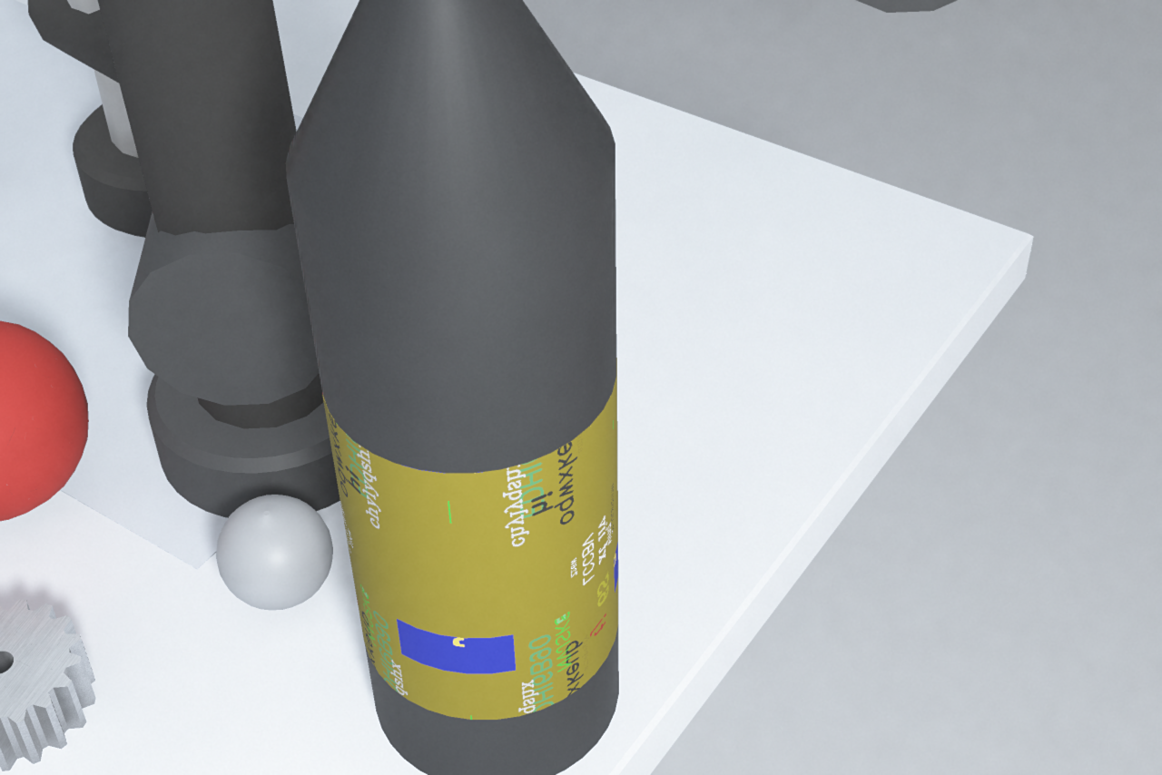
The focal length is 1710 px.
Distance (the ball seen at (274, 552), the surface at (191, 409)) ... 88 millimetres
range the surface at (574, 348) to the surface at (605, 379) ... 29 millimetres
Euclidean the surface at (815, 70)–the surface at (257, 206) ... 1699 millimetres
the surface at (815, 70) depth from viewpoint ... 2207 millimetres
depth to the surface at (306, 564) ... 620 millimetres
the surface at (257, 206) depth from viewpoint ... 596 millimetres
